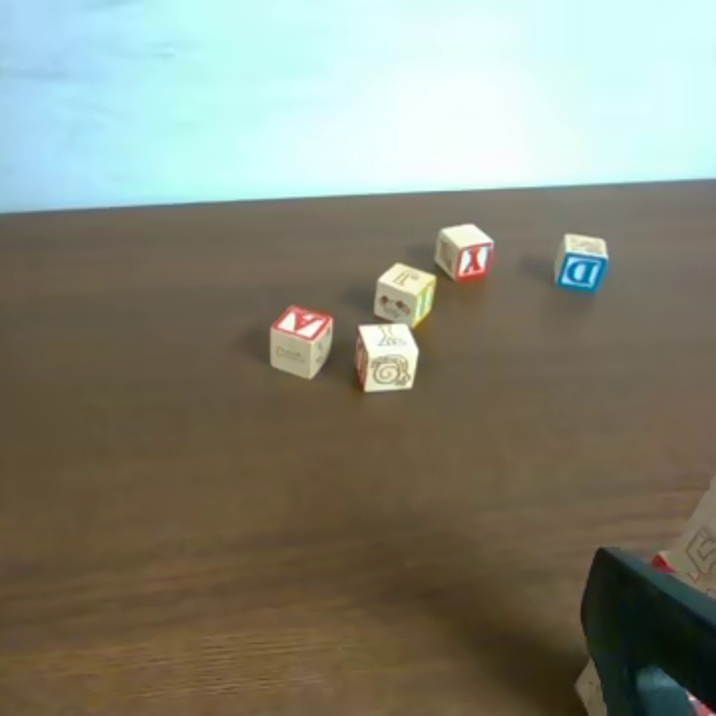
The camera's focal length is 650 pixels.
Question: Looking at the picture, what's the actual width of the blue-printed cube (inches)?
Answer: 1.4 inches

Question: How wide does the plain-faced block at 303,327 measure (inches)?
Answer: 1.5 inches

